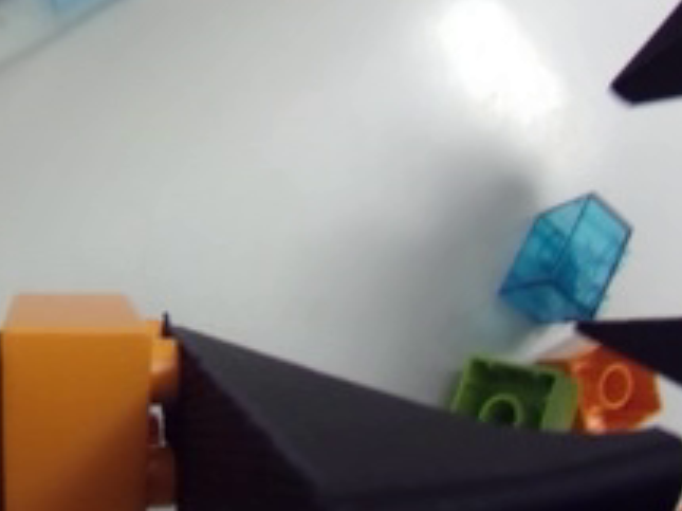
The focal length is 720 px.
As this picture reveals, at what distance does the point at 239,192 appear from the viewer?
20.8cm

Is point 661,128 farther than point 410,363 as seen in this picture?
Yes

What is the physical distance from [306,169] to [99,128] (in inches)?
2.47

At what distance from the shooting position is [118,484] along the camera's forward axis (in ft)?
0.30

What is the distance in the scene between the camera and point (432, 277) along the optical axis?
0.22m

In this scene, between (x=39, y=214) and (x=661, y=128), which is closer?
(x=39, y=214)

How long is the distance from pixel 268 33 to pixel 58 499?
0.17 metres

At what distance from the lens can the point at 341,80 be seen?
0.727 feet

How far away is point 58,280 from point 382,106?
11.2 centimetres

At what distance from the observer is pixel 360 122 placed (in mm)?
221

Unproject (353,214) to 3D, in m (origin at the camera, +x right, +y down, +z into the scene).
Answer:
(0.004, -0.012, 0.216)

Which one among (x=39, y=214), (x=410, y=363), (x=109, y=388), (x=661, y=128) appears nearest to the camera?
(x=109, y=388)

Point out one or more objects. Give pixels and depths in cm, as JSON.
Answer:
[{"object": "held orange brick", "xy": [74, 458], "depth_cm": 8.9}]

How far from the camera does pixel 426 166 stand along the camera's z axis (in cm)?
22.5

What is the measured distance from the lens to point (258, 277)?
20.6cm

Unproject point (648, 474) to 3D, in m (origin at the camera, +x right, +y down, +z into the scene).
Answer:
(0.025, 0.017, 0.052)

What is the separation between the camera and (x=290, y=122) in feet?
0.71

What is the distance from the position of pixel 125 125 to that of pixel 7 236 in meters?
0.05
